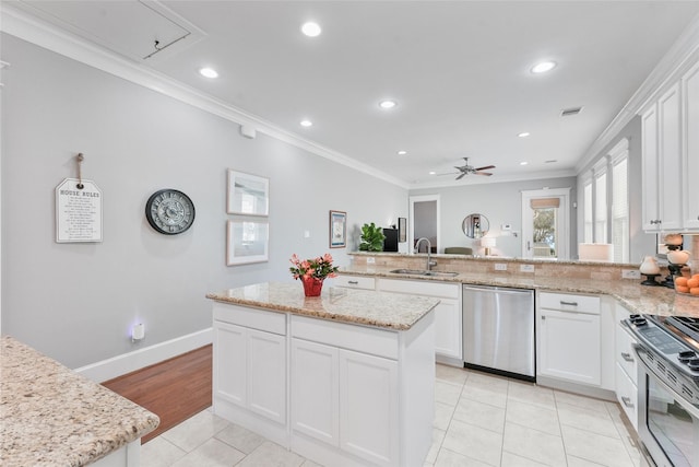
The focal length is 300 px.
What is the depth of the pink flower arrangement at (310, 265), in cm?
202.7
